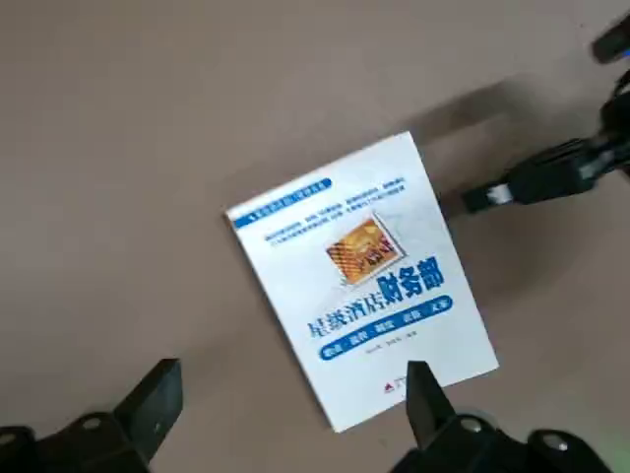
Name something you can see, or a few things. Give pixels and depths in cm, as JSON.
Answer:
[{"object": "book", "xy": [370, 267], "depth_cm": 34.9}]

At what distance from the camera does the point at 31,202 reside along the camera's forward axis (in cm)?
29.6

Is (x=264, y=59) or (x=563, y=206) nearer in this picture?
(x=264, y=59)

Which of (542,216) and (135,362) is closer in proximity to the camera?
(135,362)

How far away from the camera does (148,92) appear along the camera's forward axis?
1.020 ft

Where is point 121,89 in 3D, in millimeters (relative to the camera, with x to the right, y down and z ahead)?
(-157, -123, 306)

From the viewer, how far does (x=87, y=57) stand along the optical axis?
29.7 cm

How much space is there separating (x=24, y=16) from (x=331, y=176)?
261 mm

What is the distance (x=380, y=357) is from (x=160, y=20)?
1.136 ft

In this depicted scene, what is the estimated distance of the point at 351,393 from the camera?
1.162 ft

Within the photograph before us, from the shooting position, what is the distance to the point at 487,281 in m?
0.422

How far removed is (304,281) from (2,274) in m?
0.237

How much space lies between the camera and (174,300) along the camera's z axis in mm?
331

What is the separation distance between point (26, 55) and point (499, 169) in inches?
17.37

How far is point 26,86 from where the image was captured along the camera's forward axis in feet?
0.944

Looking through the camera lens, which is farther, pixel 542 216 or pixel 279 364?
pixel 542 216

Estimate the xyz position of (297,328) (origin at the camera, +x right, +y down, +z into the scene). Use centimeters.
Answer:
(-1.7, 7.7, 33.9)

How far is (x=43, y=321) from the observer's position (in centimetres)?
30.6
